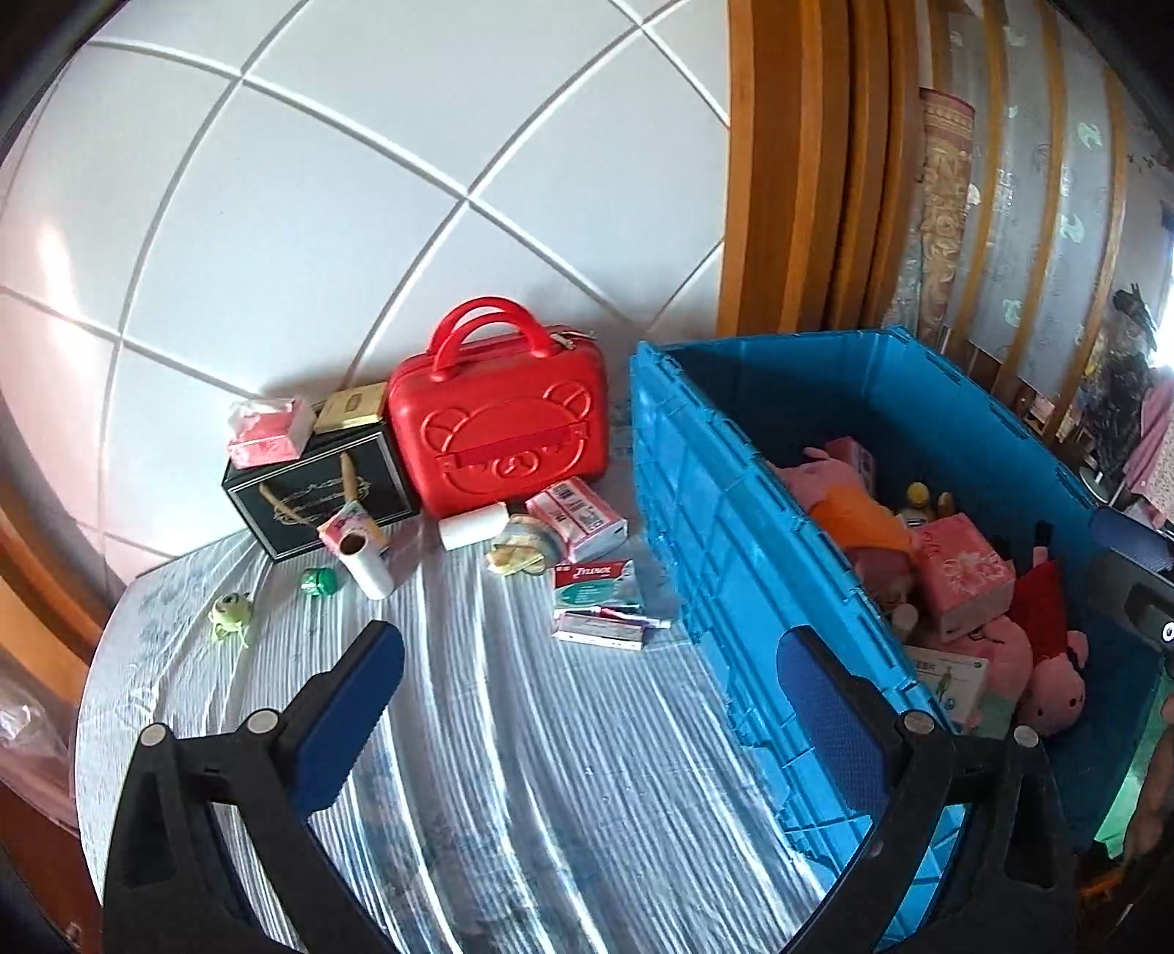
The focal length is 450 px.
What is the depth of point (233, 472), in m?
0.512
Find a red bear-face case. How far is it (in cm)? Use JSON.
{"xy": [500, 433], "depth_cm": 58.6}
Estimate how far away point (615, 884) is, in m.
0.321
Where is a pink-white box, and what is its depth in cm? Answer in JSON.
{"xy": [580, 518], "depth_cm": 60.6}
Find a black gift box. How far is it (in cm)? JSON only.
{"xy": [323, 491], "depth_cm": 58.6}
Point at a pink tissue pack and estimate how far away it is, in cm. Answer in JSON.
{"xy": [268, 431], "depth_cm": 48.8}
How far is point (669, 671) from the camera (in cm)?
49.7
